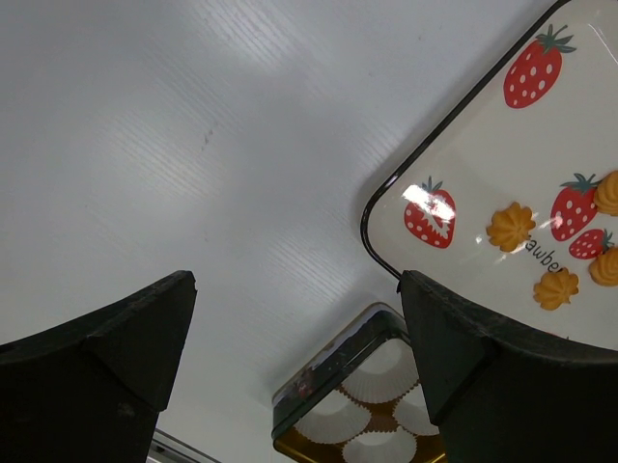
From the camera's view, which side of the gripper is the orange cookie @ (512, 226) on, left or right? Right
Which half of the photo, left or right, would you crop off to get rid of the part of the strawberry-printed tray @ (528, 140)? Right
To line up the gripper with the orange cookie, which way, left or right, should the orange cookie be moved in the camera's view? Left
